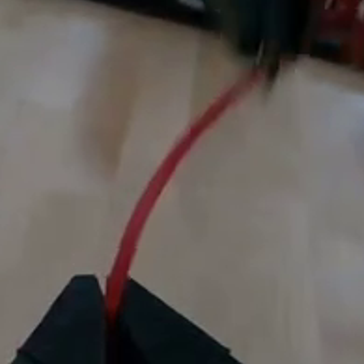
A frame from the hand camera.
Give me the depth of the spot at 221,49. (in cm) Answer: About 57.2 centimeters.
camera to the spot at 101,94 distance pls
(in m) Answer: Its depth is about 0.466 meters.
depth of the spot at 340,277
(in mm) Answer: Roughly 391 millimeters from the viewpoint.
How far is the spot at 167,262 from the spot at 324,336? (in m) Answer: Looks like 0.093 meters.
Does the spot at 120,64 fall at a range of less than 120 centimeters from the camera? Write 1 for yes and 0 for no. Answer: 1
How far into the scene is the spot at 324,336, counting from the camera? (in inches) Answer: Approximately 13.8 inches.
